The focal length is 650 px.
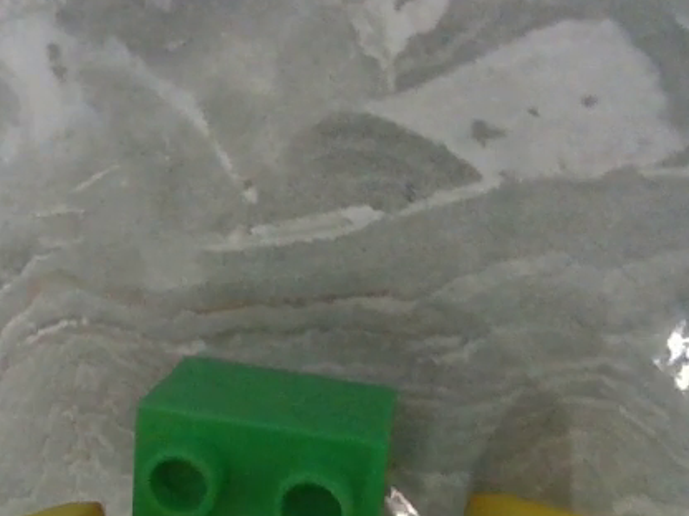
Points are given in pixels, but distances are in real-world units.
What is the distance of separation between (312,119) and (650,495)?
7.0 cm

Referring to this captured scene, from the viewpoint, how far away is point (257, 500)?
0.256 feet

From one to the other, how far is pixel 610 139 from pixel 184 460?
66 millimetres

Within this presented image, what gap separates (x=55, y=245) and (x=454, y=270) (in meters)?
0.059

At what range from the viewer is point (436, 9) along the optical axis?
85 millimetres

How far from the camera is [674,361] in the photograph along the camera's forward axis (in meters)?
0.089

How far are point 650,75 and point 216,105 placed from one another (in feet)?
0.182

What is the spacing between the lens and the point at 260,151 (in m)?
0.090

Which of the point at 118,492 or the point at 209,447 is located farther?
the point at 118,492

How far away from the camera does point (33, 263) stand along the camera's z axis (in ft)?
0.315

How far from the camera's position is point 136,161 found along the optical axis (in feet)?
0.302

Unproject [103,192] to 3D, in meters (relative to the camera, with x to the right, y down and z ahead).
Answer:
(-0.036, -0.010, 0.093)

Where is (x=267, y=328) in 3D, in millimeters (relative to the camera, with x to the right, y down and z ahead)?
(-11, 10, 94)

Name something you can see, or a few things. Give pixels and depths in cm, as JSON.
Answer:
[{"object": "marbled worktop", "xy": [413, 138], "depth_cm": 8.8}]

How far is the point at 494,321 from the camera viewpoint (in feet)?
0.298

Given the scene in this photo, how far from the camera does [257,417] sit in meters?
0.078

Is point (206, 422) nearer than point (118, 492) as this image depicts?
Yes
